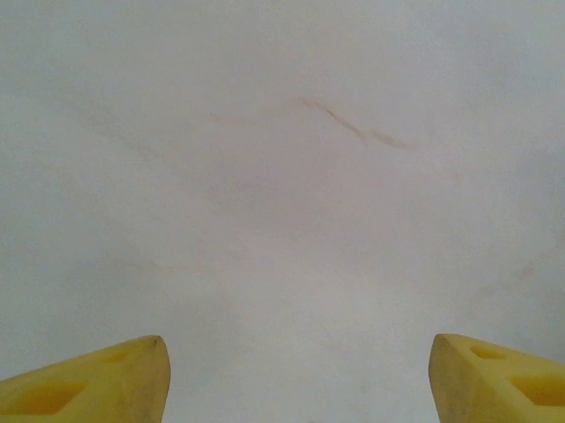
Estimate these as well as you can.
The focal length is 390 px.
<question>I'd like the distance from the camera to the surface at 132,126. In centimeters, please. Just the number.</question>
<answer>17.2</answer>
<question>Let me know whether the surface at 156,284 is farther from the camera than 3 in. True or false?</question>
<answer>True.</answer>
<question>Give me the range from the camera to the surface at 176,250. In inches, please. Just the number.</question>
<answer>6.8</answer>
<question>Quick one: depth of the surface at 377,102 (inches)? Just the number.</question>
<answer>8.9</answer>
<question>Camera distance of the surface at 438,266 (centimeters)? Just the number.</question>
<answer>22.7</answer>
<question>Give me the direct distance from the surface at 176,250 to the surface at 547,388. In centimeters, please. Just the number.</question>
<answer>14.0</answer>
